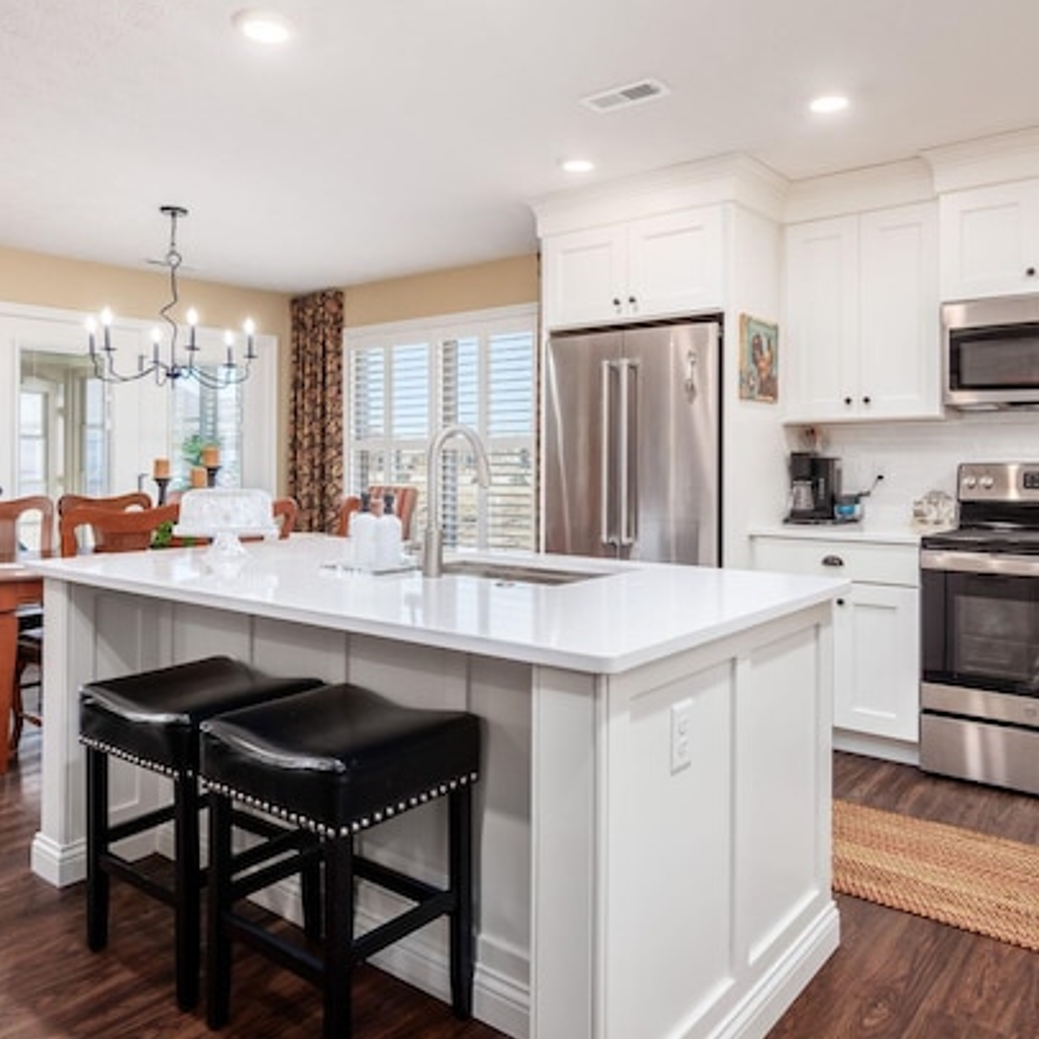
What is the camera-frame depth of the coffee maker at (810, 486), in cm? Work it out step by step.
Edges: (814, 450), (814, 523)
Real size across the view ≈ 33.1 cm
Size in pixels = 523 - 450 = 73 px
Focal length ≈ 920 px
Depth = focal length · real size / size in pixels = 920 · 33.1 / 73 = 417.2 cm
